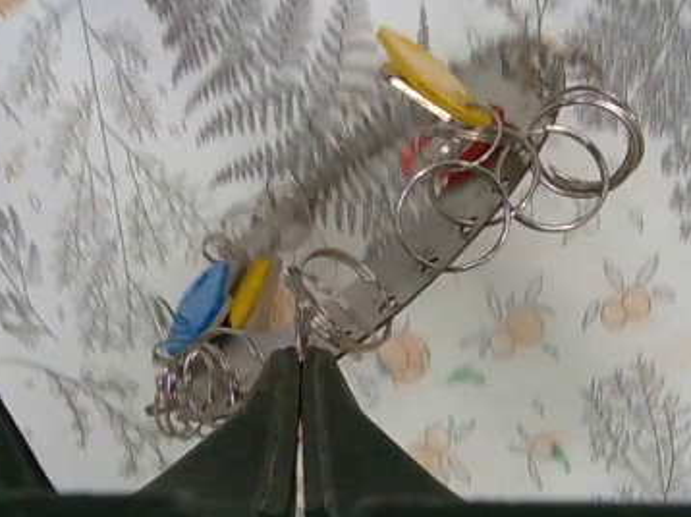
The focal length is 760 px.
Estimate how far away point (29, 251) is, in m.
0.313
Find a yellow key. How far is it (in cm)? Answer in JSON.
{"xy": [251, 288], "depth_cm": 27.3}
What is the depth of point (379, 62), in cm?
27.2
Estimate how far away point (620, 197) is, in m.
0.252
